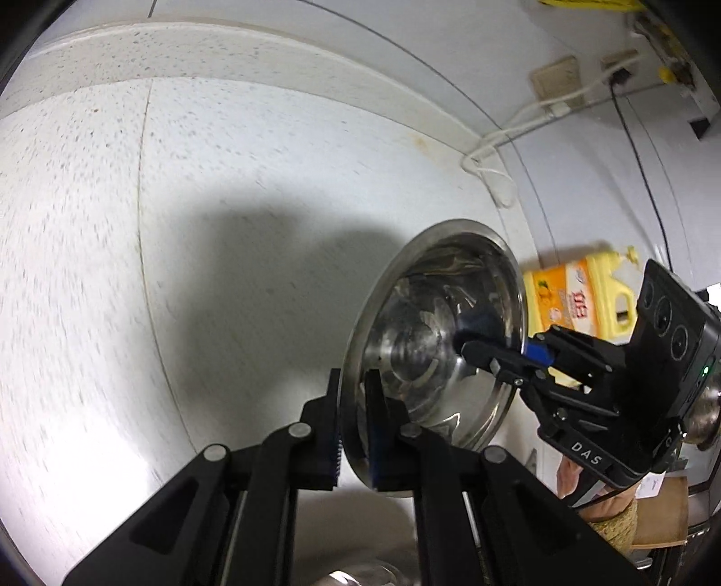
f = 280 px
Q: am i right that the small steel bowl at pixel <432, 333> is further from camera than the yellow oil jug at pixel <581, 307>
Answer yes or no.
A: no
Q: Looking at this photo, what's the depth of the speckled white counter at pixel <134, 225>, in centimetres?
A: 12.3 centimetres
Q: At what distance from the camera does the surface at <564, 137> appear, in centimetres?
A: 33.6 centimetres
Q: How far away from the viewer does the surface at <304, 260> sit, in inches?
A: 7.6 inches
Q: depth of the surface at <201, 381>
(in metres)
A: 0.132 metres
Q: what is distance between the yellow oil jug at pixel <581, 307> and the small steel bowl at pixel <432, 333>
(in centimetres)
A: 36.8 centimetres
